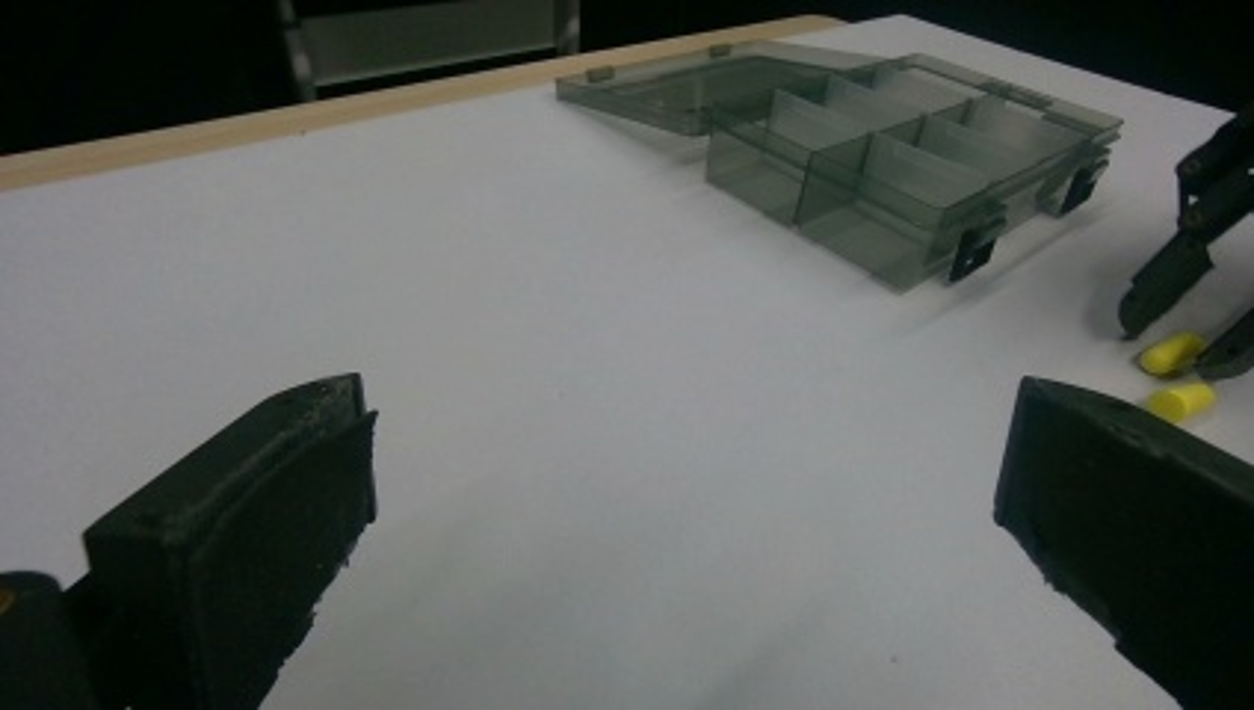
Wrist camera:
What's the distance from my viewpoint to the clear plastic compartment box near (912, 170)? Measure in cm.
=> 30
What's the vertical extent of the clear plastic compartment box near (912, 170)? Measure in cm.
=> 4
